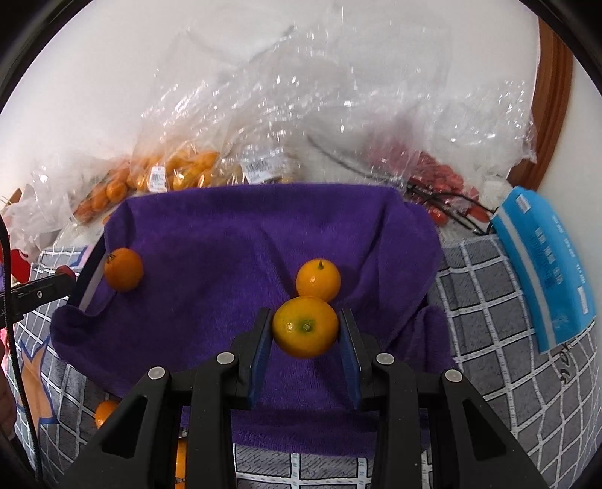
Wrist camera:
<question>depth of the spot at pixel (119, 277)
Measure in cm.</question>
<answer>Its depth is about 16.0 centimeters.</answer>
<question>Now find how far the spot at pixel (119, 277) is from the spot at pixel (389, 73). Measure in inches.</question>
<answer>About 11.4 inches apart.</answer>
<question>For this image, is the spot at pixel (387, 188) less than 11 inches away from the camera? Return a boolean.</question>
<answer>True</answer>
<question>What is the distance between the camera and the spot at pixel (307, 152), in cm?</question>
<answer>Depth: 21.9 centimeters.</answer>
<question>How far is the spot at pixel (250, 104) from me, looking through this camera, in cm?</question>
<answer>21.6 centimeters, roughly.</answer>
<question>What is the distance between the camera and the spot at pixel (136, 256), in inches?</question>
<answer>Around 7.0 inches.</answer>
